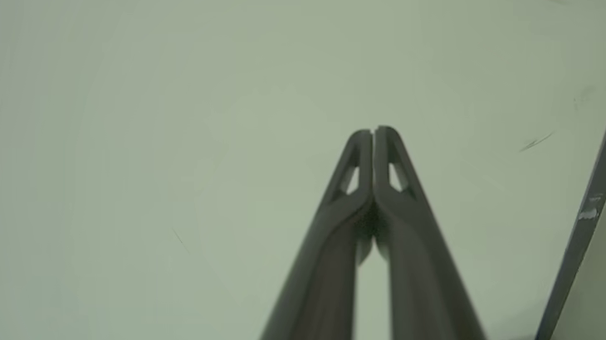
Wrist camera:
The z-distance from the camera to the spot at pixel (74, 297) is 81.5 cm.
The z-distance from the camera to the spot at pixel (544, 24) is 53.1 cm.
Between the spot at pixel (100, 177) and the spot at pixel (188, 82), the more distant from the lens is the spot at pixel (100, 177).
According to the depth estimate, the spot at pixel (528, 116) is 64.5 cm from the camera.
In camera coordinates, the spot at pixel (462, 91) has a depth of 61.1 cm.
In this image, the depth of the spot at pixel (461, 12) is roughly 52.3 cm.
